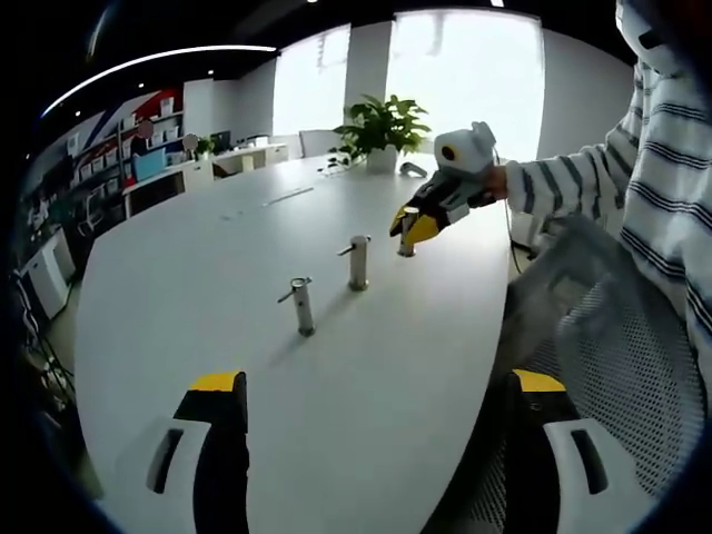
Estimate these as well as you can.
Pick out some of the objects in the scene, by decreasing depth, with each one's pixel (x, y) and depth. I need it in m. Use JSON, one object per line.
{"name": "white desk", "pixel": [234, 161], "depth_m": 3.183}
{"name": "green potted plant", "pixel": [205, 147], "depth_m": 2.190}
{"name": "white desk", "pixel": [190, 175], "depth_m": 1.938}
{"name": "gray office chair", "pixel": [314, 142], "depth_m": 1.612}
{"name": "green potted plant", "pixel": [377, 131], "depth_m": 0.844}
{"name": "white desk", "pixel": [367, 366], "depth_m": 0.204}

